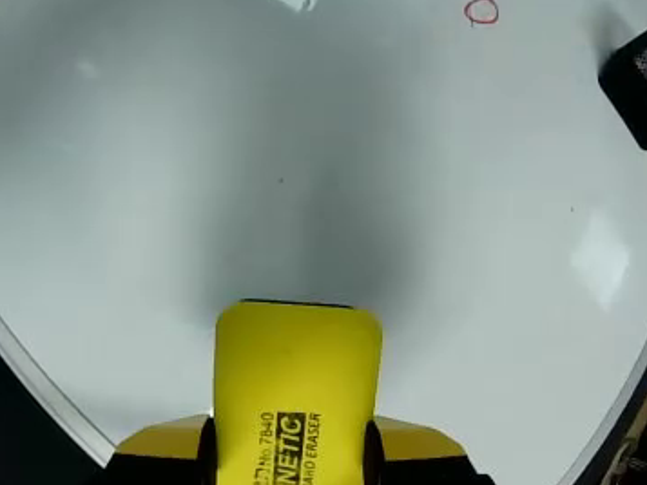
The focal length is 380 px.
Query: How far does the yellow eraser near (294,438) lie from the point of view of this shot (centimeters)? No need to be exact. Spell it out.
Result: Nine centimetres.
Query: Is the camera more than 41 centimetres away from the spot at pixel (464,80)?
Result: No.
Query: How far back from the lens is the spot at pixel (198,15) (centimeters)? No need to be exact. Spell it out.
Result: Eighteen centimetres.
Query: Give an estimate of the distance between the spot at pixel (519,38) and the spot at pixel (274,424). Use centimeters. No need to be exact. Spell it out.
Result: Twenty-seven centimetres.
